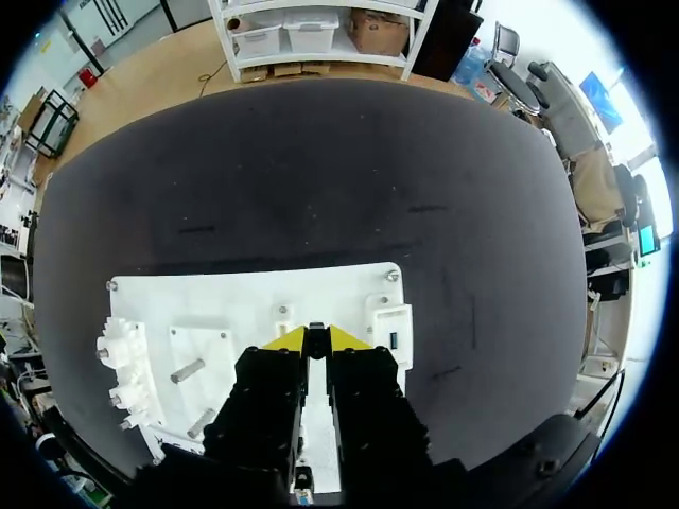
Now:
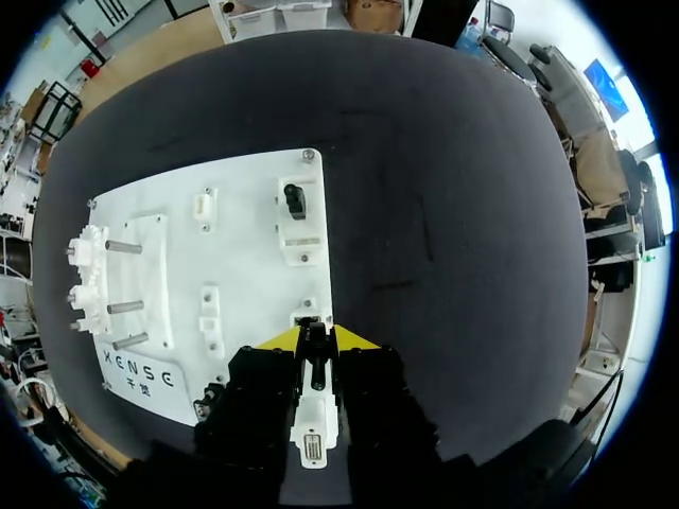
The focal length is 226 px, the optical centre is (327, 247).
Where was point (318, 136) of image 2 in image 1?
[392, 242]
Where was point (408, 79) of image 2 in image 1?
[462, 159]
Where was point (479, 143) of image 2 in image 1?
[515, 229]
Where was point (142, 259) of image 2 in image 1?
[207, 373]
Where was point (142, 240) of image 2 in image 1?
[203, 354]
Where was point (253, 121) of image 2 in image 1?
[318, 217]
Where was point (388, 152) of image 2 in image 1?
[451, 257]
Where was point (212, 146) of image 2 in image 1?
[272, 246]
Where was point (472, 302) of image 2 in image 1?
[497, 369]
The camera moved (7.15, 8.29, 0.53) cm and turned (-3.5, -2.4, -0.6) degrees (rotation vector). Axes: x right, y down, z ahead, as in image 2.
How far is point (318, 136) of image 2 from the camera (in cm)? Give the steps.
Match in image 1: (392, 242)
Lens distortion: too large to triangulate
Depth ≈ 18.0 cm
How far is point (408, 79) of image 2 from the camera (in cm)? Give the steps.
Match in image 1: (462, 159)
Lens distortion: too large to triangulate
Depth ≈ 19.3 cm
